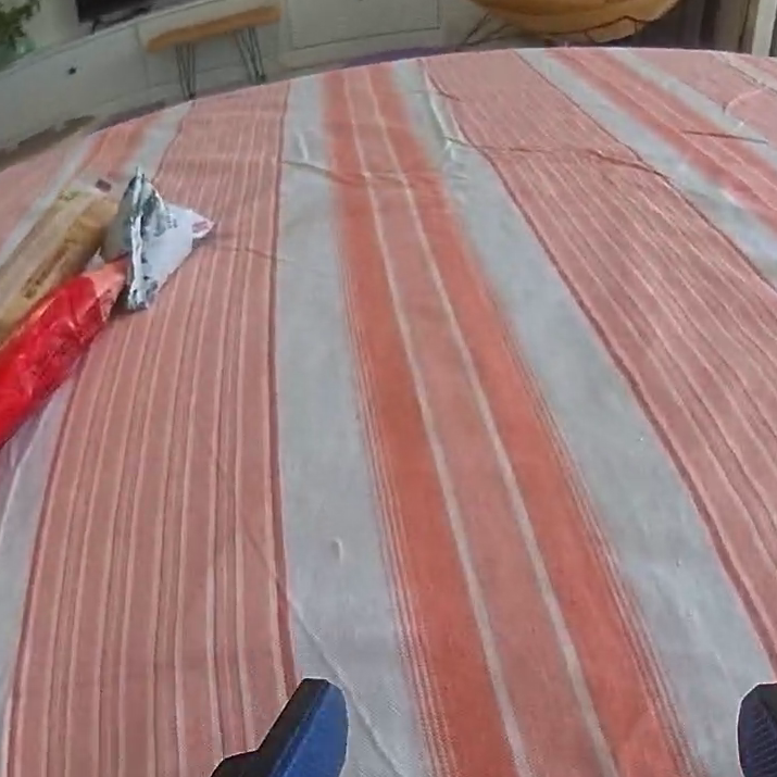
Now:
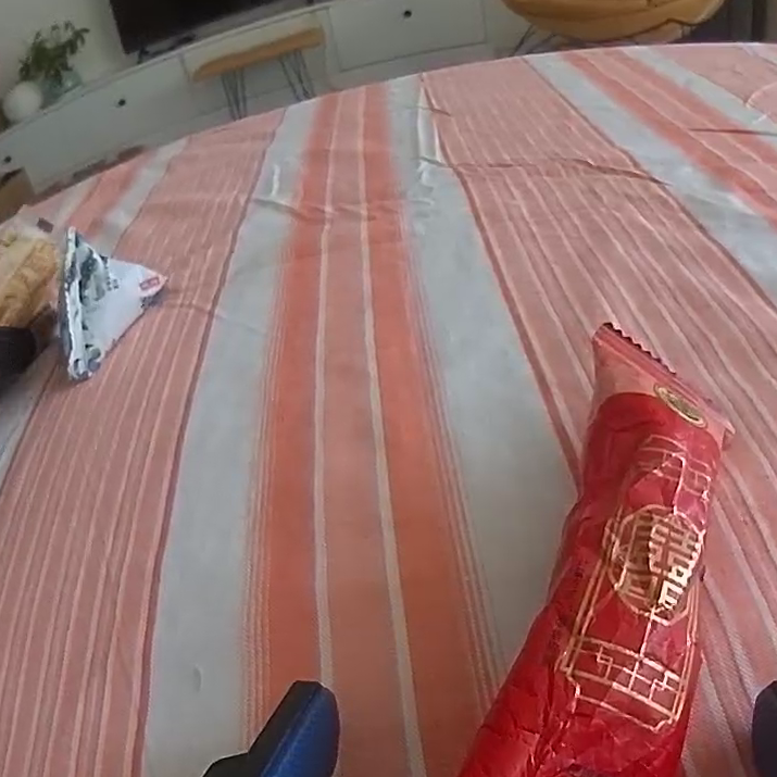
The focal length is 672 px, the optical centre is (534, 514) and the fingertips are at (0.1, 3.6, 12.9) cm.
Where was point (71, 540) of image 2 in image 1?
[169, 443]
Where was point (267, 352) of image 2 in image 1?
[343, 291]
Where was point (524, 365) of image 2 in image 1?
[580, 314]
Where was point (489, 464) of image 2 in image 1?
[570, 391]
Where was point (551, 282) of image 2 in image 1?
[587, 250]
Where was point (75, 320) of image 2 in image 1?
[137, 252]
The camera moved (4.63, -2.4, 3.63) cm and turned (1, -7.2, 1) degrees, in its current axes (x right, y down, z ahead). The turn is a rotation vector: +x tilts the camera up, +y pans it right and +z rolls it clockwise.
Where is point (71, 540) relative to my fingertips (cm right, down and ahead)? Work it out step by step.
Match in image 1: (169, 443)
Lens distortion: too large to triangulate
Depth by eye ≈ 16.3 cm
Right of the camera ≈ -13.6 cm
Down from the camera ≈ 0.8 cm
Offset = (right, down, depth) − fingertips = (-13.6, 0.8, 16.3) − (0.1, 3.6, 12.9) = (-13.7, -2.8, 3.4) cm
Would the fingertips close on that exact spot? no
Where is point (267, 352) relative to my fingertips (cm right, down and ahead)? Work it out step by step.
Match in image 1: (343, 291)
Lens distortion: large, but it mostly cancels out here
Corrected for the turn = (343, 291) rotated by (-1, 7.2, -1) degrees = (429, 312)
Disparity in x = 429 − 267 = 162 px
Pixels from centre = 429 − 534 = -105 px
Depth = (focal length × move right − pixels from centre × move ahead) ÷ disparity = (672 × 4.63 − (-105) × 3.63) ÷ 162 = (3111.36 − (-381.15)) ÷ 162 = 3492.51 ÷ 162 = 21.6 cm
Right of the camera ≈ -9.2 cm
Down from the camera ≈ -5.6 cm
Offset = (right, down, depth) − fingertips = (-9.2, -5.6, 21.6) − (0.1, 3.6, 12.9) = (-9.3, -9.2, 8.7) cm
Would the fingertips close on that exact spot? no
